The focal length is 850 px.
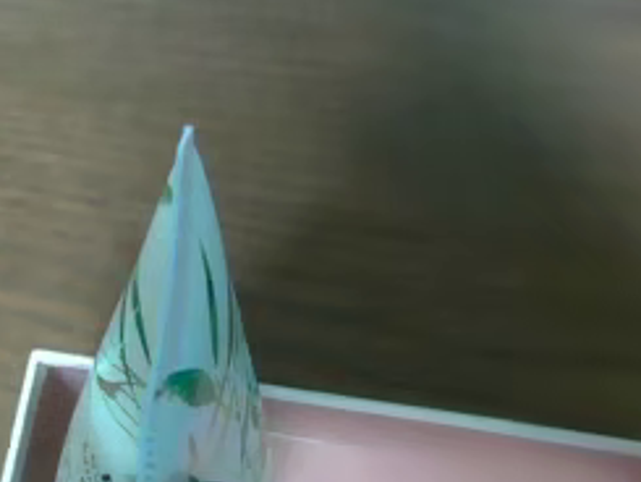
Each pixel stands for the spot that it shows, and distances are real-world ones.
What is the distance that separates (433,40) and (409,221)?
0.078 m

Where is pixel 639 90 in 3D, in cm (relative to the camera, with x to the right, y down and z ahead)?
(12.2, -5.9, 35.7)

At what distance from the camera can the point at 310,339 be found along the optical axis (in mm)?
307

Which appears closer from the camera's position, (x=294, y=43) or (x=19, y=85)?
(x=19, y=85)

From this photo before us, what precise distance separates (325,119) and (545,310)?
4.20 inches

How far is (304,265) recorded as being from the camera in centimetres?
31.5

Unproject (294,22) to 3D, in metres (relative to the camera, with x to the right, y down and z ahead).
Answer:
(-0.012, -0.088, 0.347)

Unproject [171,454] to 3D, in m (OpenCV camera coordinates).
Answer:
(-0.015, 0.021, 0.082)

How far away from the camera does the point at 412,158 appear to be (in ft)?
1.098

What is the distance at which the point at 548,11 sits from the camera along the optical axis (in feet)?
1.191

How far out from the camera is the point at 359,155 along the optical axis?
332 mm

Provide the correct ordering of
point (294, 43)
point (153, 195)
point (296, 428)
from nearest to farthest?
1. point (296, 428)
2. point (153, 195)
3. point (294, 43)

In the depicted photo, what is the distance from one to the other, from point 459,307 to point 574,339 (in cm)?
4.1

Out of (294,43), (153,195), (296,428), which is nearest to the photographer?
(296,428)

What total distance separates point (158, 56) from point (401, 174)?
0.106 meters

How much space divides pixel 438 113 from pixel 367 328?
0.091 meters

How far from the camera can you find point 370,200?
1.072ft

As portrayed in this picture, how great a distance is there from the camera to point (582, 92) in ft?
1.159

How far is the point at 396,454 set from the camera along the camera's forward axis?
29.6 cm

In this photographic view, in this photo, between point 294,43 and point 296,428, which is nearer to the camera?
point 296,428

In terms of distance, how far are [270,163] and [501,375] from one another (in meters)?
0.112

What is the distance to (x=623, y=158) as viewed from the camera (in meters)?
0.346
